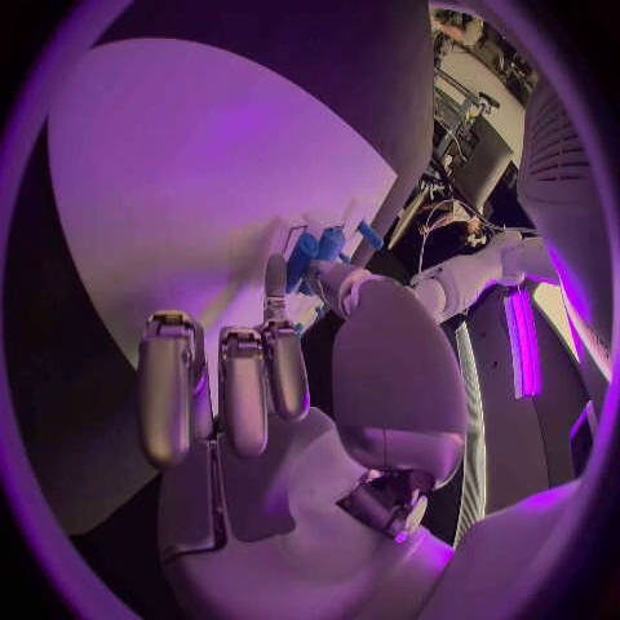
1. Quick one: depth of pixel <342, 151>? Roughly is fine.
Approximately 12 cm.
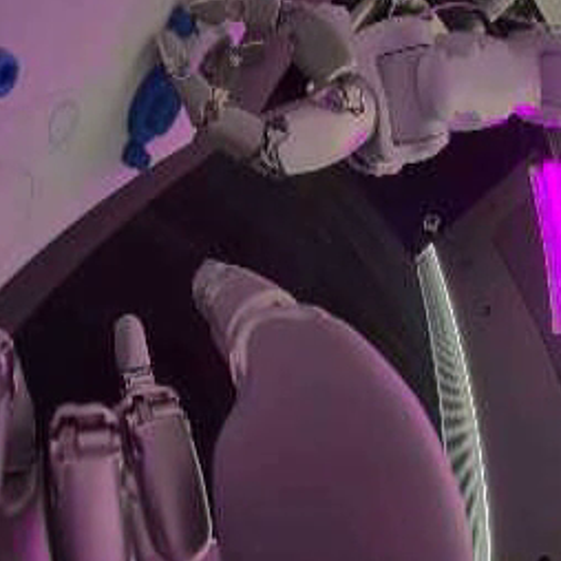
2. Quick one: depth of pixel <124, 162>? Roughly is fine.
Approximately 24 cm.
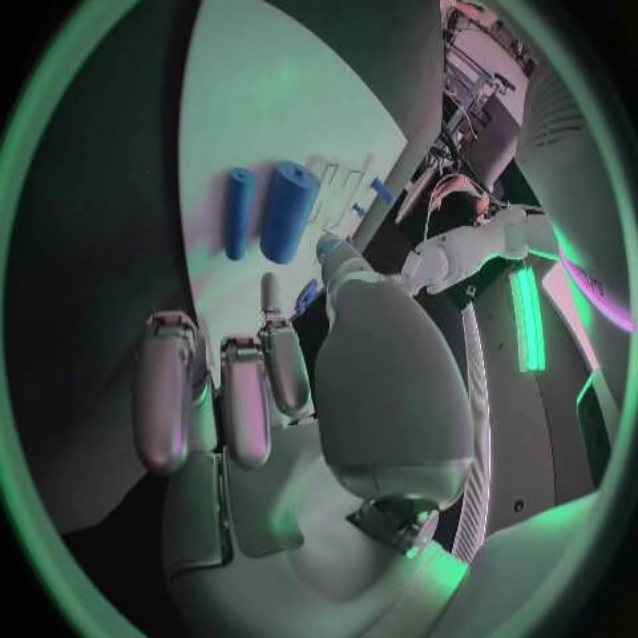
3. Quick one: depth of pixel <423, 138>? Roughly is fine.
Approximately 33 cm.
